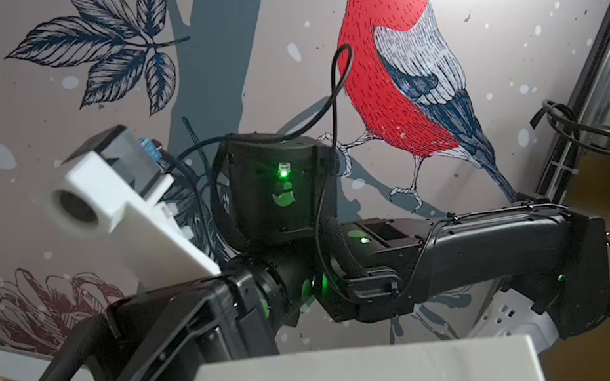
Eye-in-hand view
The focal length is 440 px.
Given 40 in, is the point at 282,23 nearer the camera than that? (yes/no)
yes
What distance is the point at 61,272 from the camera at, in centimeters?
The point at 61,272 sits about 69.7 cm away.
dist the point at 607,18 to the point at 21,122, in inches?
Best guess: 34.3 in.
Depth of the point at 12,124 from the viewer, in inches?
Around 25.8 in.
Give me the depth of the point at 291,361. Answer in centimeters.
Around 8.5 cm.
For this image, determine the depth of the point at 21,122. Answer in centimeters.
Estimated at 65.6 cm.
